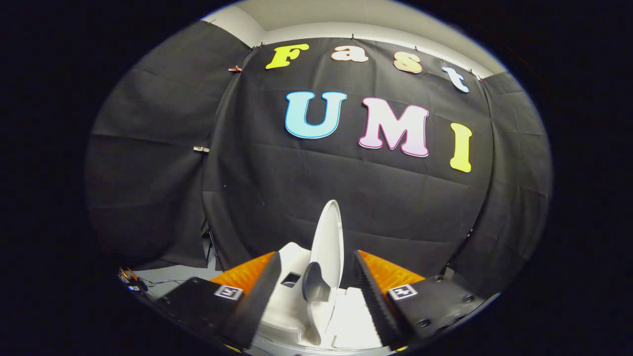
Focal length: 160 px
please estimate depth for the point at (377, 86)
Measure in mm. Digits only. 714
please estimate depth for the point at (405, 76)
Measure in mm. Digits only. 674
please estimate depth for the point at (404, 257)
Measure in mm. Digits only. 702
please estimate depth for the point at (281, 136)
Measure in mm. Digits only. 824
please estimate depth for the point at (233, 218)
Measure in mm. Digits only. 943
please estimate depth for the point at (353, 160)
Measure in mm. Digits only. 747
